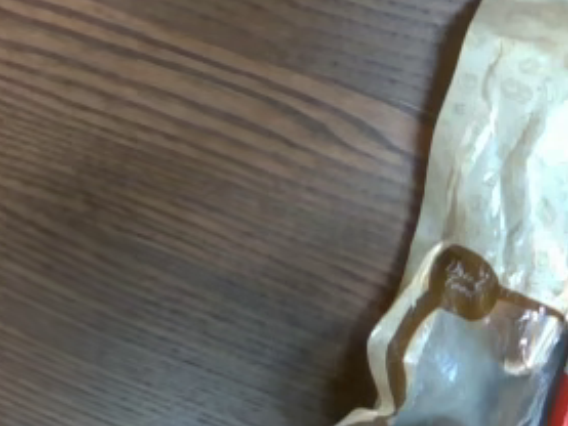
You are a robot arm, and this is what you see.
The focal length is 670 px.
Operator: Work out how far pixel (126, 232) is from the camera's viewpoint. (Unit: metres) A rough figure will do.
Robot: 0.23 metres.
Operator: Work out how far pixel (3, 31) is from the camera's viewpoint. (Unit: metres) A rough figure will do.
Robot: 0.22 metres.
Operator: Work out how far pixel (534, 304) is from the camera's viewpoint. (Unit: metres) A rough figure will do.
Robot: 0.19 metres.
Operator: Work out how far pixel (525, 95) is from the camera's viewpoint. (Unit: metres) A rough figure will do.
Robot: 0.19 metres.
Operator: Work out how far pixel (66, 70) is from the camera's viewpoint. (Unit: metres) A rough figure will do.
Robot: 0.22 metres.
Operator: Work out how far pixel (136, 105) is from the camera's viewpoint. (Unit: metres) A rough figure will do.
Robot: 0.22 metres.
